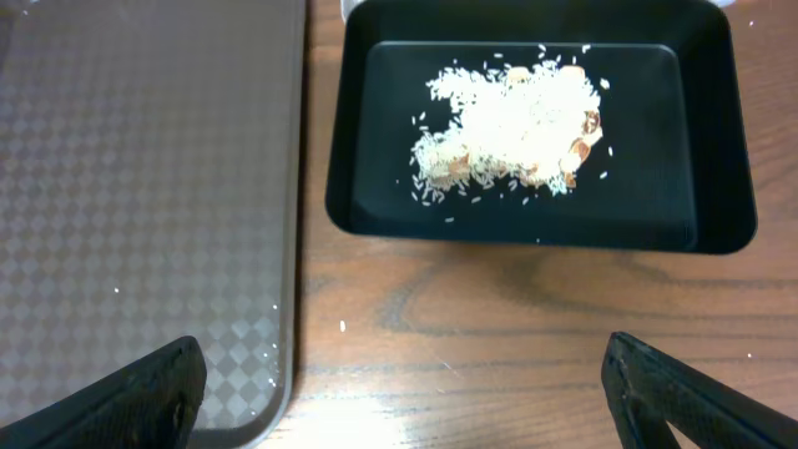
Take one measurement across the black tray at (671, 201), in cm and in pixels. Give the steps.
Real size ≈ 27.6 cm
Edge pixels: (336, 126), (742, 126)
Size in the image = 742 - 336 = 406 px
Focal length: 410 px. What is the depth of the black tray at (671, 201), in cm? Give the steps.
Distance from the camera = focal length × real size / size in the image = 410 × 27.6 / 406 = 27.9 cm
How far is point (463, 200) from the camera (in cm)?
30.2
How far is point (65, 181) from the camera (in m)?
0.330
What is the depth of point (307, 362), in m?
0.285
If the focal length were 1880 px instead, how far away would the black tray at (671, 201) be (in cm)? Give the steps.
Distance from the camera = focal length × real size / size in the image = 1880 × 27.6 / 406 = 127.8 cm
